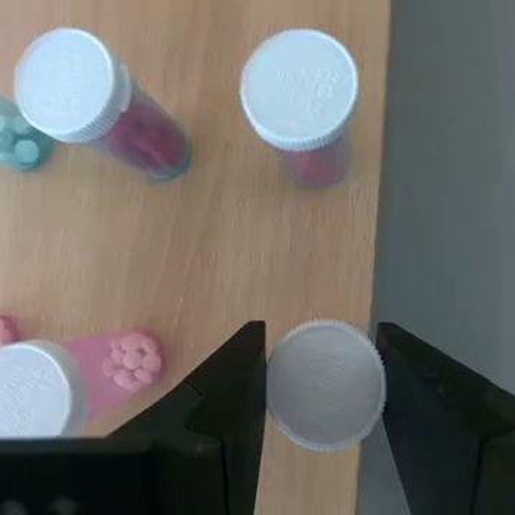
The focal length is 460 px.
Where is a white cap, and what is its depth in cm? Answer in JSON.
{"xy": [299, 76], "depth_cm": 10.2}
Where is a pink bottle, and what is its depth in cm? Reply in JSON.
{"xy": [45, 386], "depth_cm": 10.7}
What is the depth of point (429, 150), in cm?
20.3
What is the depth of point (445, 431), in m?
0.07
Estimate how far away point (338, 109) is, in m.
0.10
